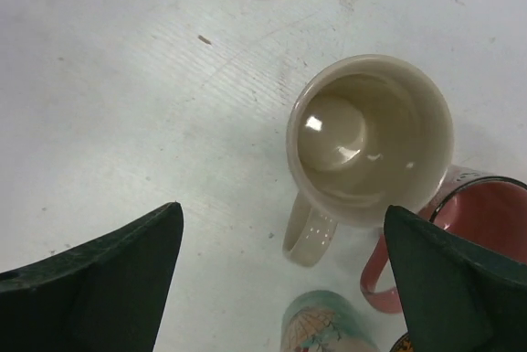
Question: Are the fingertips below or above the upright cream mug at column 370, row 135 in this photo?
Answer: below

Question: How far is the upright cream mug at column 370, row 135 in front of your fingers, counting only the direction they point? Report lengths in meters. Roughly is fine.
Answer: 0.14 meters

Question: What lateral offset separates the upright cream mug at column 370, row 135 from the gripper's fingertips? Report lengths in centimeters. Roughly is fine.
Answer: 7 centimeters to the right

